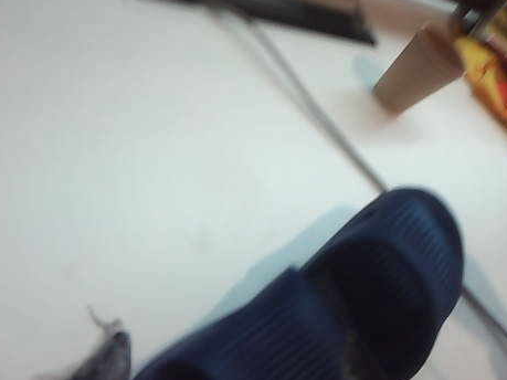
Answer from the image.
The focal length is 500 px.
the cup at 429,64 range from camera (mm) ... 598
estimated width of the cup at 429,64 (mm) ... 65
